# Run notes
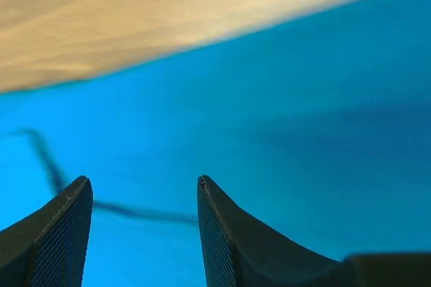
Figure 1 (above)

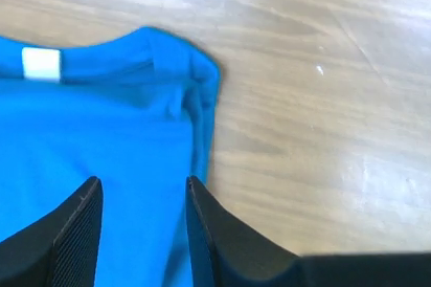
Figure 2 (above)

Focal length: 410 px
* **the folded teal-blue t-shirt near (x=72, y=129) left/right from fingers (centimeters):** left: 5.2
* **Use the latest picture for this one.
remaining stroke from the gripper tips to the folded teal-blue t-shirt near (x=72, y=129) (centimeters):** 10.0
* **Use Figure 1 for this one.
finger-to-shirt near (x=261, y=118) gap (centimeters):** 7.6
